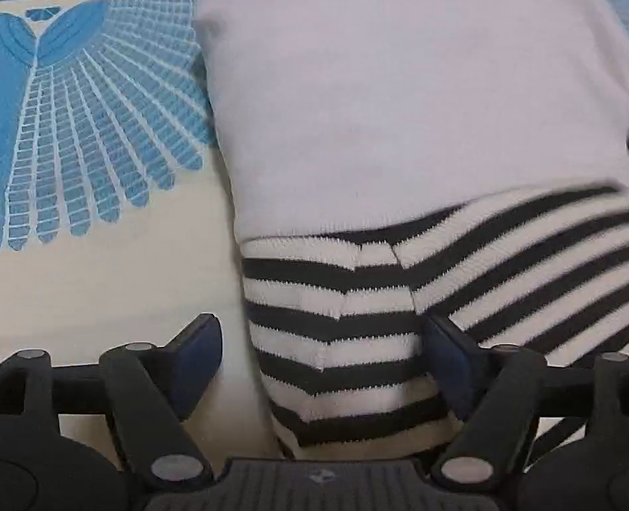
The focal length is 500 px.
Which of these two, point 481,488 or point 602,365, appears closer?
point 481,488

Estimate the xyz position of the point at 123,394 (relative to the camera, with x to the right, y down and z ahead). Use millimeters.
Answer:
(-35, 26, 83)

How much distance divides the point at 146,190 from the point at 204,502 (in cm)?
16.4

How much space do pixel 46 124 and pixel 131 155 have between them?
0.045 meters

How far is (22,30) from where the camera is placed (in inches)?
8.16

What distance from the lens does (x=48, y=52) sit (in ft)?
0.682

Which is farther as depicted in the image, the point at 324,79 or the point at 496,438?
the point at 324,79

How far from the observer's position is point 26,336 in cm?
16.4

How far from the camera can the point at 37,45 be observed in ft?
0.680

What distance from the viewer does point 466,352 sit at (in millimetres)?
110

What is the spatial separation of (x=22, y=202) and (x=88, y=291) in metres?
0.050

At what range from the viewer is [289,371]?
0.148 m

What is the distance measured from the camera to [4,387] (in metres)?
0.081

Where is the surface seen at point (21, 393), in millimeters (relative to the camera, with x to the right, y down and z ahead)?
(-59, 29, 84)

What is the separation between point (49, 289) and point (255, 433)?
9.7 cm

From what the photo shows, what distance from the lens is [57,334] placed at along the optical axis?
16.8cm

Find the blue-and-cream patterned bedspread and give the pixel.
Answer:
(8,107)

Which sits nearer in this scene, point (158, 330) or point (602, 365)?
point (602, 365)
